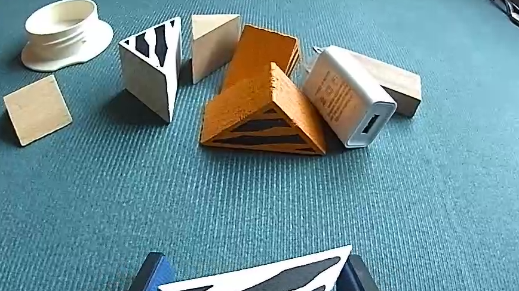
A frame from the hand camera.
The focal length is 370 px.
the white charger at pixel <342, 90> length estimate (cm) ... 4.7
distance from camera to the white charger at pixel <342, 90> (cm) ... 16.4
